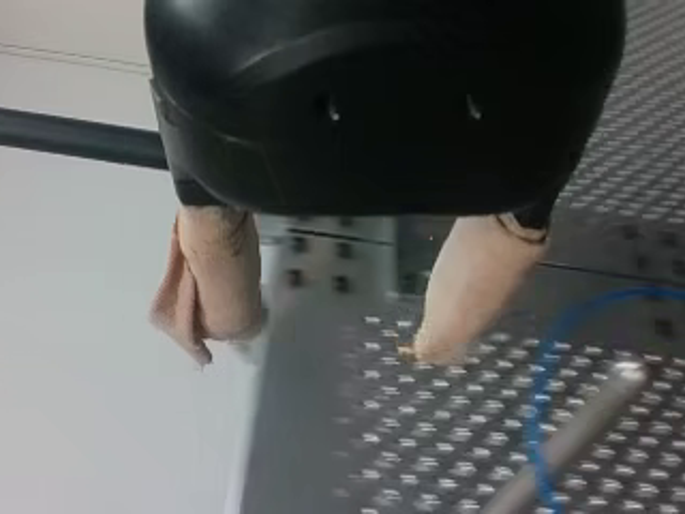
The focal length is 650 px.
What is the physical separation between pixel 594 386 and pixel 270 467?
0.663ft

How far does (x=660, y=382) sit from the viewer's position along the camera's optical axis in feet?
1.339

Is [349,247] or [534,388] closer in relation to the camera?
[534,388]

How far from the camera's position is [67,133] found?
0.518 metres

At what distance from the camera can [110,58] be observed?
1.686m

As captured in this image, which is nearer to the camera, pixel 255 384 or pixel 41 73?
pixel 255 384

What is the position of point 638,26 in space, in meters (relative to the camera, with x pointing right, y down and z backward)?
(0.331, -0.257, -0.756)

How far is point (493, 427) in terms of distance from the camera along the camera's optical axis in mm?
362

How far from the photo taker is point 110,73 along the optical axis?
1694mm

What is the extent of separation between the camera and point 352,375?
368 mm

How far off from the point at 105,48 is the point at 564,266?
4.993 feet

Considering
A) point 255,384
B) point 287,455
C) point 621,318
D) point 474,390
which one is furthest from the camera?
point 621,318

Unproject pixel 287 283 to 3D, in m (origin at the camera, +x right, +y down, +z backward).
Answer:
(-0.035, 0.017, -0.410)

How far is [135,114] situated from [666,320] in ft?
4.629

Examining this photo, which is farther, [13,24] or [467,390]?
[13,24]

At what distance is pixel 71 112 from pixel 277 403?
56.69 inches

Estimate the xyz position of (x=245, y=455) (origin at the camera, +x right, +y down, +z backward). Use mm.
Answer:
(-49, 100, -322)

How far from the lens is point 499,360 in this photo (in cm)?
39.7

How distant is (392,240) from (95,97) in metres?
1.400

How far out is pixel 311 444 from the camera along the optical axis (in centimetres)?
33.4

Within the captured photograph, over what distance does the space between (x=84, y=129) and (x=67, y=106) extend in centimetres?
118.6

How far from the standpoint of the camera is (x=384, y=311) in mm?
407

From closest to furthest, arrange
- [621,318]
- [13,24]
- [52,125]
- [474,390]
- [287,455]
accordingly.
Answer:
[287,455] < [474,390] < [621,318] < [52,125] < [13,24]
